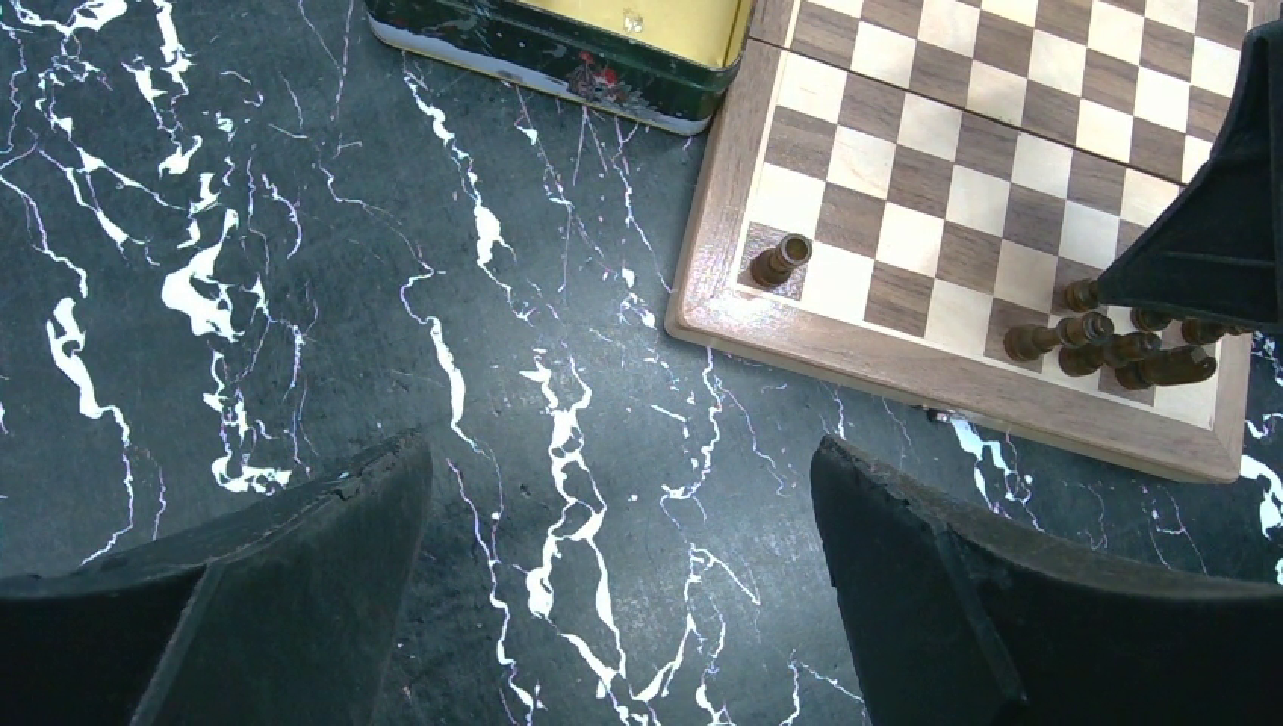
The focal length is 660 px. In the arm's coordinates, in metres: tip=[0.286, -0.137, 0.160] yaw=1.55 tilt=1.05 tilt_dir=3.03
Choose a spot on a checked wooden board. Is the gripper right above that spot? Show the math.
Checked wooden board: at (964, 212)
Going straight down, the gripper lands at: (571, 461)
Gap right in the image: about 0.183 m
Gap up in the image: about 0.118 m
Image right, in the arm's axes = (cos(yaw), sin(yaw)) = (cos(1.55), sin(1.55)) = (0.021, 1.000)
Image up, in the arm's axes = (-sin(yaw), cos(yaw)) = (-1.000, 0.021)
Move = gap right * image right + gap up * image up = 0.183 * (0.021, 1.000) + 0.118 * (-1.000, 0.021) = (-0.114, 0.185) m
Target = tip + move = (0.286, -0.137) + (-0.114, 0.185) = (0.172, 0.048) m
Length of the move = sqrt((-0.114)^2 + 0.185^2) = 0.217 m
Lined up (within 0.02 m)? 0.217 >= 0.02, so no
